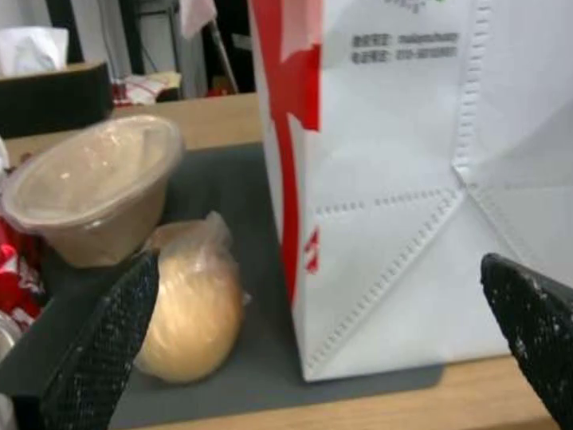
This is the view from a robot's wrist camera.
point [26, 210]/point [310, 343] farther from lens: point [26, 210]
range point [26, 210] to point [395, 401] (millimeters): 313
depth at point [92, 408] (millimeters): 82
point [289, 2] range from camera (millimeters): 195
